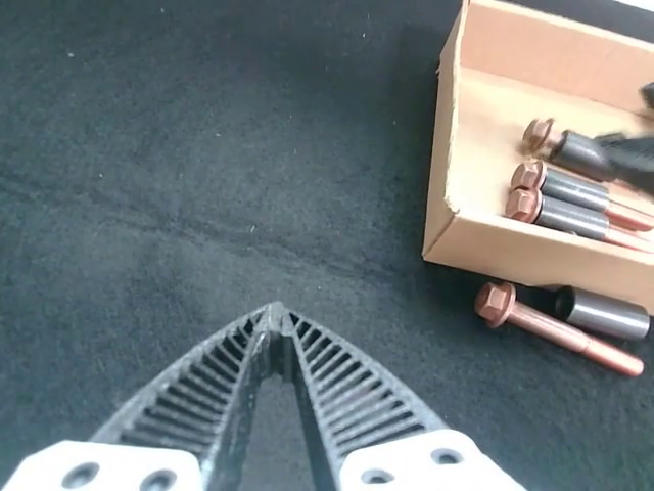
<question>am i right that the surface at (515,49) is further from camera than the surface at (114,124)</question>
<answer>yes</answer>
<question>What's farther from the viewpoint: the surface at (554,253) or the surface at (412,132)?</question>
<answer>surface at (412,132)</answer>
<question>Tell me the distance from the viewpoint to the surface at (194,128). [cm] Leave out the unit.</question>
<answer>22.3</answer>
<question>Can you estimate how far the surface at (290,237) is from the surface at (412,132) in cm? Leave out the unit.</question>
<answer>9.1</answer>
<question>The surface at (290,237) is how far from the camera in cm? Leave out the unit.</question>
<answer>19.9</answer>
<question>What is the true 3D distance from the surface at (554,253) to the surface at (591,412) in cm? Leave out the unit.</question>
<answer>6.3</answer>
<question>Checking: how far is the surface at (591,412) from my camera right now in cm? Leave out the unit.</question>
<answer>17.9</answer>
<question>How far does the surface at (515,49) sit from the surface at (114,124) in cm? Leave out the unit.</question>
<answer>22.0</answer>
